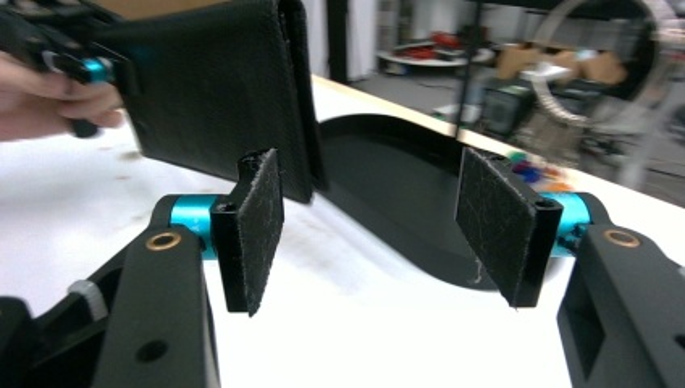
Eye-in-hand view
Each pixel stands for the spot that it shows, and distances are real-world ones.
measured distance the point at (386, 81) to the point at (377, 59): 0.36 m.
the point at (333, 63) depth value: 1.48 m.
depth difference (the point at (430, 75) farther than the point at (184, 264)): 2.75 m.
